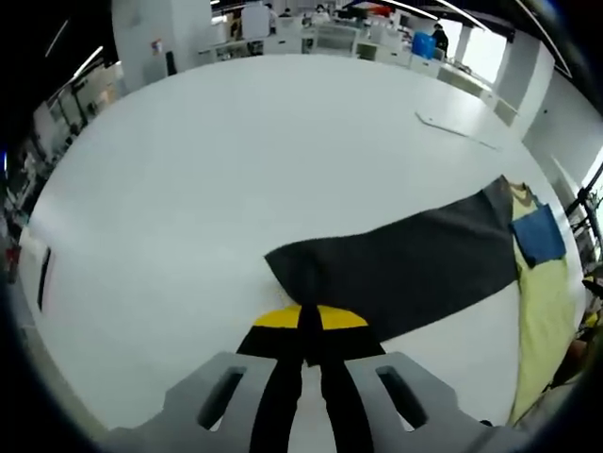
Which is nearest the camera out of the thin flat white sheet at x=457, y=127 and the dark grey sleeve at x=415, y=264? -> dark grey sleeve
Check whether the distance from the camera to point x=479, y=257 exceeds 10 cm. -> Yes.
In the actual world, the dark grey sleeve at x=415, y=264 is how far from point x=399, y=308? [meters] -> 0.047
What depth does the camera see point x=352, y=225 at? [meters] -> 0.193
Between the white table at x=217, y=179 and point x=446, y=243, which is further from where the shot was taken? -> white table at x=217, y=179
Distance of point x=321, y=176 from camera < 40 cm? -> Yes.
